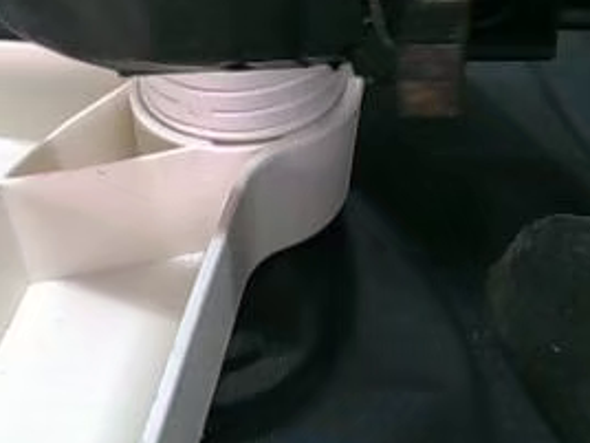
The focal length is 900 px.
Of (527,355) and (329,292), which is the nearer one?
(527,355)

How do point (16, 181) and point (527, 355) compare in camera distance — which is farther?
point (16, 181)

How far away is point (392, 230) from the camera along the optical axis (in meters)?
0.22

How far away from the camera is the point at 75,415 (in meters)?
0.17

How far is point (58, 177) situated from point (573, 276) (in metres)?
0.11

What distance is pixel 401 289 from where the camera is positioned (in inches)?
8.30

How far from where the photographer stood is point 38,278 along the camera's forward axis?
188 millimetres

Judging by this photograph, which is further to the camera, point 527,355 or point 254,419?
point 254,419

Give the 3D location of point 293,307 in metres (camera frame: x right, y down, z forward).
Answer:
(-0.001, 0.019, 0.205)

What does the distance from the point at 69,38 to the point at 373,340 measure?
93mm

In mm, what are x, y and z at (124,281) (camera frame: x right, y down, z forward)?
(-37, 13, 188)

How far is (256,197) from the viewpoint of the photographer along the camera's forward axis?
18.7cm

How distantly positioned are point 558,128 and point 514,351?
0.16 m

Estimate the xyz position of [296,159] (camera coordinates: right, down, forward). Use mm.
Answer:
(0, -13, 187)

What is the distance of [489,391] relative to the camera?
7.55 inches

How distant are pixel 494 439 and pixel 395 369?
0.079 ft

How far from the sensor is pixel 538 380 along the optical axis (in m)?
0.10

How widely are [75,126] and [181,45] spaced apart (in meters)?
0.05

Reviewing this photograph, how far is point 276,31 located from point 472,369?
0.290 feet

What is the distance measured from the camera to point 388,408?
18.8 centimetres

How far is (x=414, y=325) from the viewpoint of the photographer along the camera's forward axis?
0.20 meters
